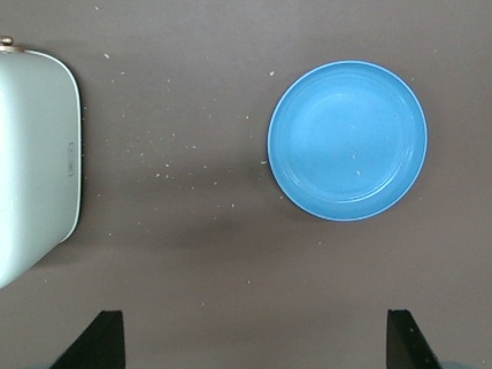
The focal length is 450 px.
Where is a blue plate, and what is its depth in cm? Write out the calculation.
Pixel: (348, 128)
Edge pixels: (268, 140), (427, 140)
Size in the image = 427 - 268 = 159 px
Real size: about 19.9 cm
Depth = focal length * real size / size in the image = 450 * 19.9 / 159 = 56.3 cm
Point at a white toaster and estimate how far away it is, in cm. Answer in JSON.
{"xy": [1, 91], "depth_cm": 37.2}
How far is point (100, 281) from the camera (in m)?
0.570
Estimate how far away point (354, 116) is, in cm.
55.8
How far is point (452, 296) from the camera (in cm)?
62.0
